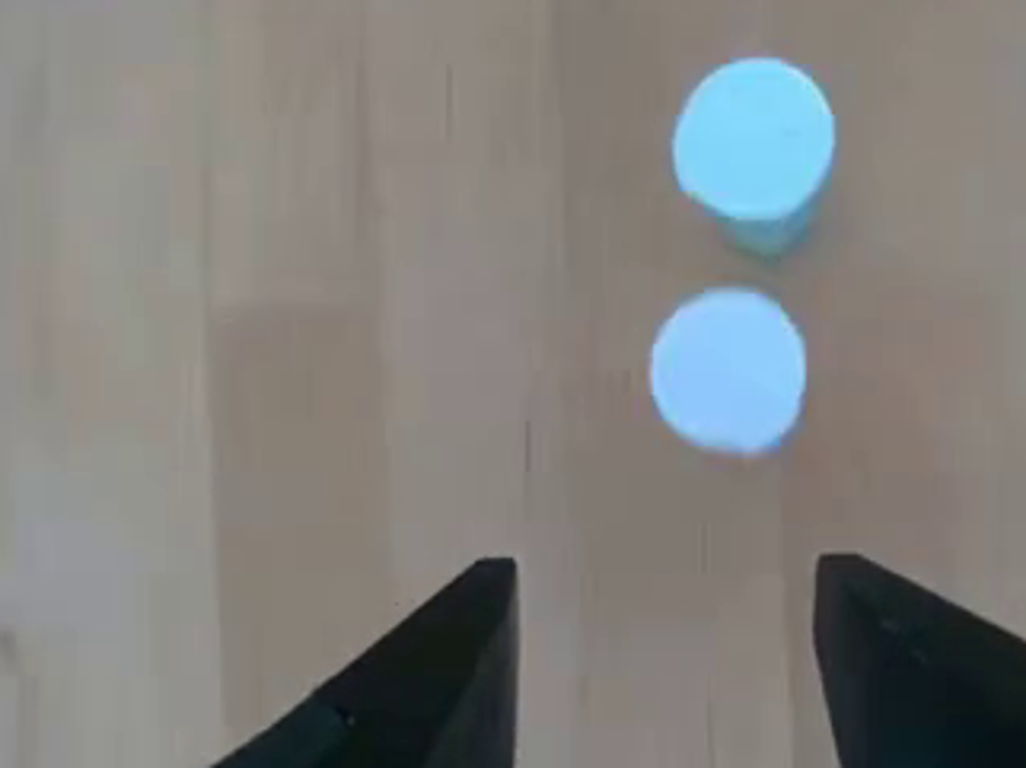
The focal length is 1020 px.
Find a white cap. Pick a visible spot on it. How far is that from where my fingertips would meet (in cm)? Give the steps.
Where the fingertips would meet: pixel (670, 598), depth ≈ 10.9 cm
White cap: pixel (728, 371), depth ≈ 16.8 cm
Ahead = object depth − fingertip depth = 16.8 − 10.9 = 5.9 cm
Right of the fingertips ≈ 1.5 cm
Down from the fingertips ≈ -2.7 cm
Straight-line distance = √(ahead² + right² + down²) = √(5.9² + 1.5² + (-2.7)²) = 6.7 cm
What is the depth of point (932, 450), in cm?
21.8
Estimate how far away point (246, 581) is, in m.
0.255
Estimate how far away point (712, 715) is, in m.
0.228
